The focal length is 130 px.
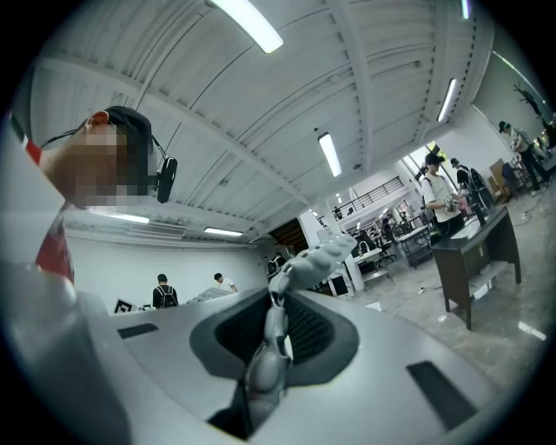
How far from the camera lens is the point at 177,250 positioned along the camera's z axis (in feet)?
10.601

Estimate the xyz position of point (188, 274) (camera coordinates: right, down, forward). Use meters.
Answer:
(-2.614, 1.440, 3.152)

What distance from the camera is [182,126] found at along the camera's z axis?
5.567 feet

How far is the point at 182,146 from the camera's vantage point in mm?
2018

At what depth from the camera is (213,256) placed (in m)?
4.065

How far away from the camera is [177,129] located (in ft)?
5.580

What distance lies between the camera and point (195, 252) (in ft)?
11.998

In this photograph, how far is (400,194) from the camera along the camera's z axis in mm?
2696

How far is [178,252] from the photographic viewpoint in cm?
322.7

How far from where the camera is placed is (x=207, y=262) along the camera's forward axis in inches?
149.60

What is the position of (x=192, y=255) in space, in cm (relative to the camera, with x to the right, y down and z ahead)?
(-268.3, 96.3, 353.1)

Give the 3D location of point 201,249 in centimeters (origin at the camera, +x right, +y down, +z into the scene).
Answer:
(-253.9, 85.4, 386.6)
